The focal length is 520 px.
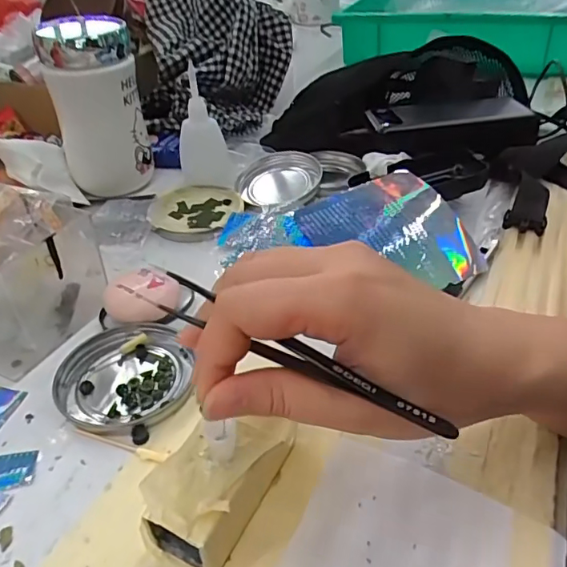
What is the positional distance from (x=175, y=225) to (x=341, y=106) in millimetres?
221

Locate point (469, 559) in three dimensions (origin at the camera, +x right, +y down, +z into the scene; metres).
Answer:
(0.078, 0.115, 0.217)

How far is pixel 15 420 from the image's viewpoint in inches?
11.21

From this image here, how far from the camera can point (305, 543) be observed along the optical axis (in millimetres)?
225

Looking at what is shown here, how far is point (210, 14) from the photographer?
1.933 feet

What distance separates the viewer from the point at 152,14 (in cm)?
61.5

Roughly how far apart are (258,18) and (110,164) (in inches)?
10.51

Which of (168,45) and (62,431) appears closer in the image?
(62,431)

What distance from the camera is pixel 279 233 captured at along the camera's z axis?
402 mm

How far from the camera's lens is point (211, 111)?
552 mm

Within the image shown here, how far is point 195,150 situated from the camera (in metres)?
0.476

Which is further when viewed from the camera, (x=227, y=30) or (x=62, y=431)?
(x=227, y=30)

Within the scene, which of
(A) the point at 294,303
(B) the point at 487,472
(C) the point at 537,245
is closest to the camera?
(A) the point at 294,303

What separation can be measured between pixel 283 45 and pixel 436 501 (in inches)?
20.83

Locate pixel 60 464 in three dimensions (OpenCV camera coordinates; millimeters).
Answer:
(-113, 91, 263)

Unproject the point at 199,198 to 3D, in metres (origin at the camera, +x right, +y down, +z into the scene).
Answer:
(-0.076, -0.077, 0.473)

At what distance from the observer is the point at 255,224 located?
0.416 m

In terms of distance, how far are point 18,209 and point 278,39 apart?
15.25 inches

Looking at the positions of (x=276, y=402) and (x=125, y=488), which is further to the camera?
(x=125, y=488)

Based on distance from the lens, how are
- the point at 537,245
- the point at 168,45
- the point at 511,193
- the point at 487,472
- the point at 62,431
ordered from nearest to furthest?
the point at 487,472 < the point at 62,431 < the point at 537,245 < the point at 511,193 < the point at 168,45

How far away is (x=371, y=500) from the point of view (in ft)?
0.785

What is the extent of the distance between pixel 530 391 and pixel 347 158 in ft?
1.173

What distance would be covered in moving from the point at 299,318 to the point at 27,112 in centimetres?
49.5
